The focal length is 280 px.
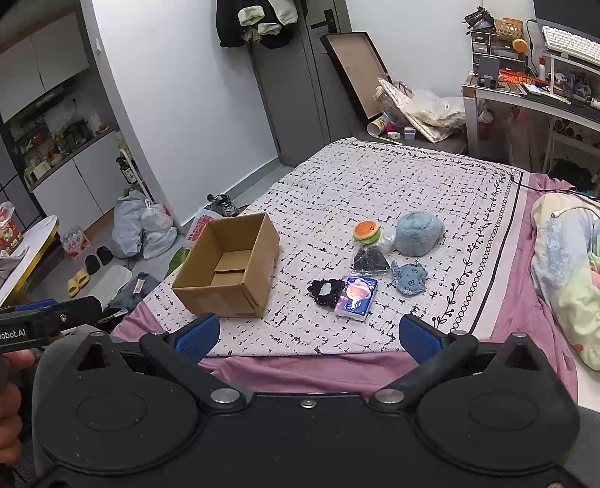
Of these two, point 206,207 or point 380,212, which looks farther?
point 206,207

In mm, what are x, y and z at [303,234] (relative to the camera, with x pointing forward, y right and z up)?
(638, -11, 32)

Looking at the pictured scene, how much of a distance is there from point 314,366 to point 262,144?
5.812 feet

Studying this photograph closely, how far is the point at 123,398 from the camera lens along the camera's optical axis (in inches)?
1.81

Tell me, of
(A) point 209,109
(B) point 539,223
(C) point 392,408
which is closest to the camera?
(C) point 392,408

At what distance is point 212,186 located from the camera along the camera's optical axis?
1.669 meters

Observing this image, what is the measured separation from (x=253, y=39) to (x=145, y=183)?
1.066 m

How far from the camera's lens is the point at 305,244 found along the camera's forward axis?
0.613m

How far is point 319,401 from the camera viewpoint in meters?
0.056

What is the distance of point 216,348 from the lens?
443mm

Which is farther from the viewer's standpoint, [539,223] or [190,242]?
[190,242]

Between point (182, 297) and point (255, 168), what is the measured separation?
1.571 m

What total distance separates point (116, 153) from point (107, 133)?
0.717 ft

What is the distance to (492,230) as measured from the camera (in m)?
0.481

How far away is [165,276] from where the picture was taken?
1.359 meters

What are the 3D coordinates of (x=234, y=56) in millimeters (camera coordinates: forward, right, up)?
(1426, -467, 1210)

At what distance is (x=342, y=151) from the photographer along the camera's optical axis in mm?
915

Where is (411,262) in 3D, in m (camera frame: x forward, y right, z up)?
(0.477, 0.184, -0.025)

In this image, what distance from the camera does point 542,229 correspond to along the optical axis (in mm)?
395

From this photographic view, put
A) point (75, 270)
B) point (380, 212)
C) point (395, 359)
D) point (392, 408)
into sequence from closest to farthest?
point (392, 408), point (395, 359), point (380, 212), point (75, 270)

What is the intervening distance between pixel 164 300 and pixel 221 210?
3.531 feet

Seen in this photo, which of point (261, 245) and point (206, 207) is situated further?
point (206, 207)

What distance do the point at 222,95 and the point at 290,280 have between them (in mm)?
1458
